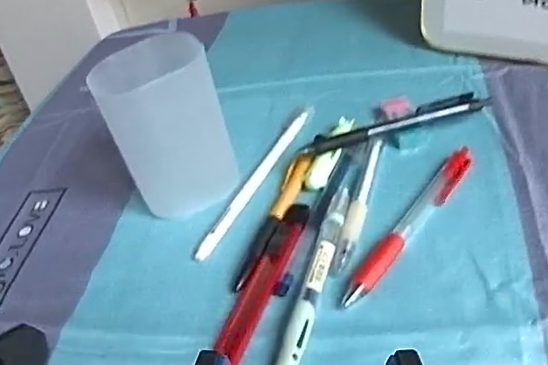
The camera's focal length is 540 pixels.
the frosted plastic cup at [154, 92], width
Measure in inches. Just the number. 2.5
Give me the depth of the red pen at [460, 162]. Measure in inches. Just the number. 12.5
